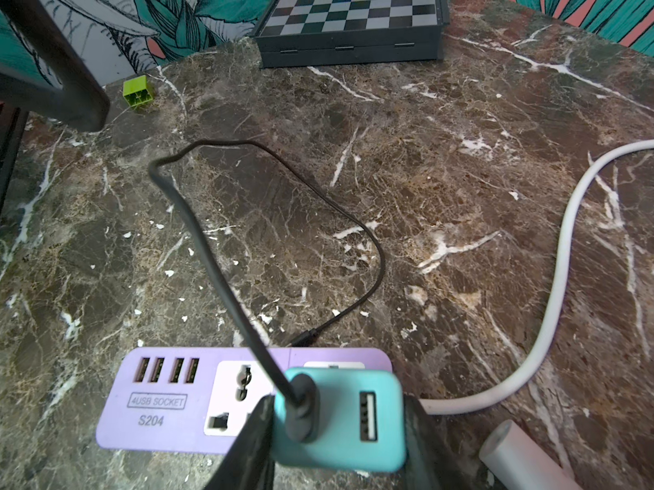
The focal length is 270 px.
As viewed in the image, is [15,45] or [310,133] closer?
[310,133]

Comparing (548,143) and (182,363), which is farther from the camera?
(548,143)

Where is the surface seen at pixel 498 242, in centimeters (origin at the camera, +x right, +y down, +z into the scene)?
(13.1, -0.2, 20.5)

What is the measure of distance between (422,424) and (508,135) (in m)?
0.279

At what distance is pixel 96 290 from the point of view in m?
0.232

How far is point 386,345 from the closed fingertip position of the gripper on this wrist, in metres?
0.092

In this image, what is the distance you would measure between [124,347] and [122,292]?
4.6 centimetres

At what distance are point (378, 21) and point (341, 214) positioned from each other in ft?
0.838

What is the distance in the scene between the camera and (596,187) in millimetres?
219

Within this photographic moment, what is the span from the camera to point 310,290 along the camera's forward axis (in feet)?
0.676

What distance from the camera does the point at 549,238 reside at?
20.1 cm

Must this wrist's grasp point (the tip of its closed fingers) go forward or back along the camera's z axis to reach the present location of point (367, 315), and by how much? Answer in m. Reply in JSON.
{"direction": "forward", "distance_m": 0.096}

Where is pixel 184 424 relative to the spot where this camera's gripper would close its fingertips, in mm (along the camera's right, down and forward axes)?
(-71, 27, 38)

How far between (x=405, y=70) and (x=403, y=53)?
1.9cm

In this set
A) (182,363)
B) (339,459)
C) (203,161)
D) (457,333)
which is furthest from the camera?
(203,161)

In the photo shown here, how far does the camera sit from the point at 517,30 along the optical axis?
360 mm

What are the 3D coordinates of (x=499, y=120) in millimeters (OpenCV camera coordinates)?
(174, -117, 275)

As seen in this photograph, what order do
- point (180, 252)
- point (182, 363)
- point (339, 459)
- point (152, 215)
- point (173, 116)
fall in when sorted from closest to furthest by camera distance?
point (339, 459)
point (182, 363)
point (180, 252)
point (152, 215)
point (173, 116)

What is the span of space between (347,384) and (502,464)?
0.105 m

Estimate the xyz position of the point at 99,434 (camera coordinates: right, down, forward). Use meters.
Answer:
(-0.115, 0.090, 0.140)

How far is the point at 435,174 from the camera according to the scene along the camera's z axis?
0.817 feet

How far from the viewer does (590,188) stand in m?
0.219

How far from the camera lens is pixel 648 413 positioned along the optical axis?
14.1cm

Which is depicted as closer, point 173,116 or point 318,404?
point 318,404

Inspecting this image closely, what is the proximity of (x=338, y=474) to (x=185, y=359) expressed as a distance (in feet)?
0.332

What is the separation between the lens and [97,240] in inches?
10.32

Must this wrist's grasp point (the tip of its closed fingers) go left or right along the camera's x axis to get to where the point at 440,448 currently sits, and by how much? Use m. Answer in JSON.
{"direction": "right", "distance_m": 0.025}
